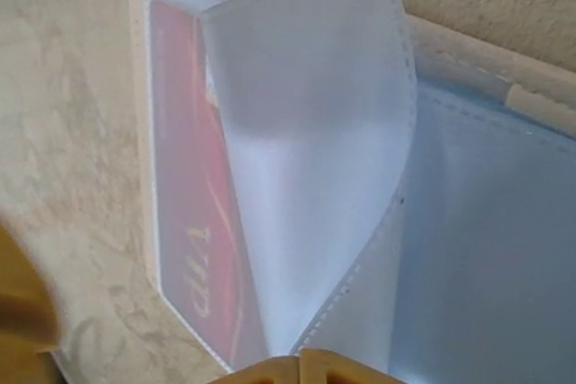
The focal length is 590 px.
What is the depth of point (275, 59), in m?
0.089
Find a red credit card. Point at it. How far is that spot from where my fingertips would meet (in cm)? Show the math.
Where the fingertips would meet: at (303, 380), depth ≈ 9.4 cm
Red credit card: at (203, 261), depth ≈ 14.4 cm
Ahead = object depth − fingertip depth = 14.4 − 9.4 = 5.0 cm
Right of the fingertips ≈ -2.4 cm
Down from the fingertips ≈ -1.1 cm
Total distance = √(ahead² + right² + down²) = √(5.0² + (-2.4)² + (-1.1)²) = 5.7 cm
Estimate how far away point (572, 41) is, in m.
0.070
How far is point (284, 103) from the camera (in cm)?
9.0
